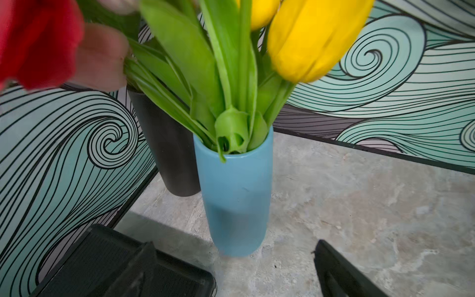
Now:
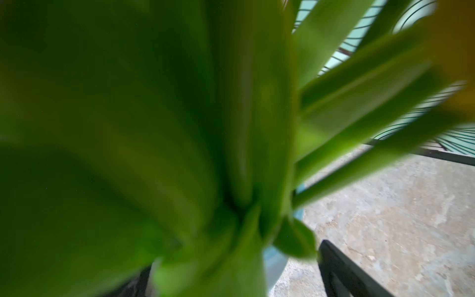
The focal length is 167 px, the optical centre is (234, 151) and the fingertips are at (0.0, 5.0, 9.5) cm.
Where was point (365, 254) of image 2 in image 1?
[334, 224]
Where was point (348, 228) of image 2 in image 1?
[322, 206]
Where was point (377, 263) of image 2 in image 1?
[342, 231]
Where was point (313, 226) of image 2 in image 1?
[294, 204]
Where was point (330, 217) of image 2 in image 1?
[308, 198]
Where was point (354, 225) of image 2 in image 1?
[327, 204]
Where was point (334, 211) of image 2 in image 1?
[311, 194]
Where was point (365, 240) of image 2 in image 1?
[334, 215]
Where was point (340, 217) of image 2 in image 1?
[316, 198]
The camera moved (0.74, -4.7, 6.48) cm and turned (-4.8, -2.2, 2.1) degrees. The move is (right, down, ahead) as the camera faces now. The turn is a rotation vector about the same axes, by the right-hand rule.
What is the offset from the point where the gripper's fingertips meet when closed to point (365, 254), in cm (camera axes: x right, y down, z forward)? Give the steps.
In image 1: (334, 224)
Lens distortion: small
Corrected for the turn = (334, 224) rotated by (4.8, 2.2, -2.1) degrees = (342, 206)
Shift in y = 206 - 254 = -48 px
Pixels from centre = 206 - 151 = 55 px
Depth = (focal length * move down - pixels from centre * move ahead) / shift = (167 * (-4.7) - 55 * 6.48) / (-48) = (-784.9 - 356.4) / (-48) = -1141.3 / (-48) = 23.8 cm
Right of the camera ≈ 18.8 cm
Down from the camera ≈ 13.7 cm
Offset = (right, down, depth) - fingertips = (18.8, 13.7, 23.8) - (0.0, 5.0, 9.5) = (18.8, 8.7, 14.3) cm
Is that point where the fingertips would close? no
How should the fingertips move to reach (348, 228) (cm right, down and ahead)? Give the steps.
In image 1: (322, 206)
Lens distortion: small
Corrected for the turn = (322, 206) rotated by (4.8, 2.2, -2.1) degrees = (330, 189)
Shift in y = 189 - 228 = -39 px
Pixels from centre = 189 - 151 = 38 px
Depth = (focal length * move down - pixels from centre * move ahead) / shift = (167 * (-4.7) - 38 * 6.48) / (-39) = (-784.9 - 246.24) / (-39) = -1031.14 / (-39) = 26.4 cm
Right of the camera ≈ 18.2 cm
Down from the camera ≈ 11.4 cm
Offset = (right, down, depth) - fingertips = (18.2, 11.4, 26.4) - (0.0, 5.0, 9.5) = (18.2, 6.4, 16.9) cm
Is that point where the fingertips would close? no
